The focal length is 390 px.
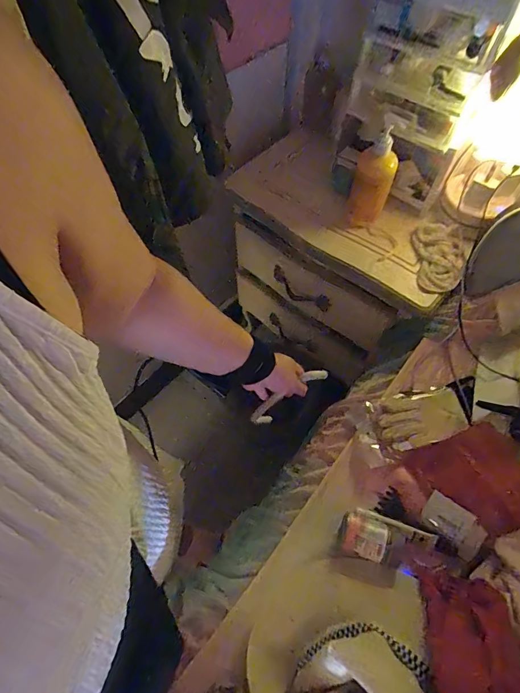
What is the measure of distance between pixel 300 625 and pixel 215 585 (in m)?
0.133

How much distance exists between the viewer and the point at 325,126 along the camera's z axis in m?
0.835

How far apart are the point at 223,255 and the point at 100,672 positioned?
2.950 ft

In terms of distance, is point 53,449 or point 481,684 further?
point 481,684

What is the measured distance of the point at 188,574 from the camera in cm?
60.0

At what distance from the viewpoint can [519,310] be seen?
686 millimetres

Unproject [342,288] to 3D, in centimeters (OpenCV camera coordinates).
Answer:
(17.4, -12.3, 82.0)

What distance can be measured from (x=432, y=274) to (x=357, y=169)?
25.9 centimetres

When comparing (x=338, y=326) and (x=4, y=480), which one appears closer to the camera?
(x=4, y=480)

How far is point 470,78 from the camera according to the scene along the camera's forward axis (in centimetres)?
61.6

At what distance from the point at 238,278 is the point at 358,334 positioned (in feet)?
1.183

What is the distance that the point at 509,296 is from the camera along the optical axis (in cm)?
69.1

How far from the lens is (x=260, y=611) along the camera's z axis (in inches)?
21.70

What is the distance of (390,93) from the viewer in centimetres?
69.2

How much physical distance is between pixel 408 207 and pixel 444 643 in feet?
2.414

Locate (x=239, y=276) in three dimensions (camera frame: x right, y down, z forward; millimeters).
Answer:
(-55, -187, 1038)

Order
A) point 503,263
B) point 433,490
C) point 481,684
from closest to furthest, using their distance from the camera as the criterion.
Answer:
point 481,684 → point 433,490 → point 503,263

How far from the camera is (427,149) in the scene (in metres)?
0.743

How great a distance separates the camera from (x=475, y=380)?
2.301ft

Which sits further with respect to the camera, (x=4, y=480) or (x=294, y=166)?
(x=294, y=166)

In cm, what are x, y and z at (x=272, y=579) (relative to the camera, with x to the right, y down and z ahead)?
(1.9, 34.5, 57.7)

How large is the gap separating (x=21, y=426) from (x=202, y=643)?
1.760ft

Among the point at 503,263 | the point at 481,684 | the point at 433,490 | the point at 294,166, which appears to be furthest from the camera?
the point at 294,166
